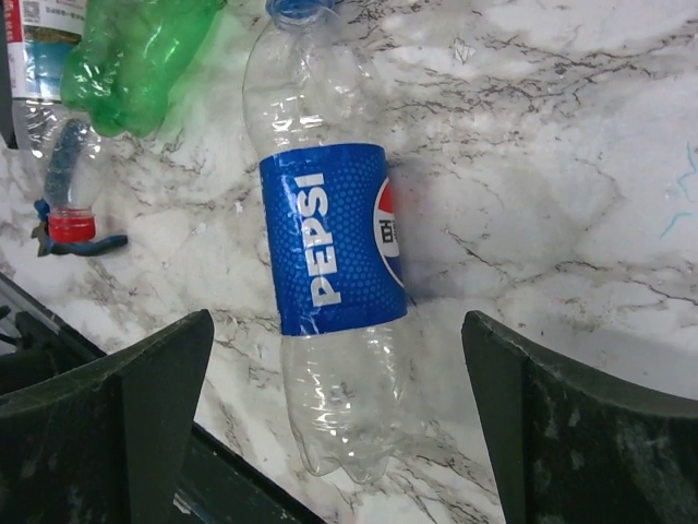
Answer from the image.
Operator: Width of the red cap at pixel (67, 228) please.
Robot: 0.8 inches
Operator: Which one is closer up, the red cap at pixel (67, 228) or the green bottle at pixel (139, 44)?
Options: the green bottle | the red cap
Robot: the green bottle
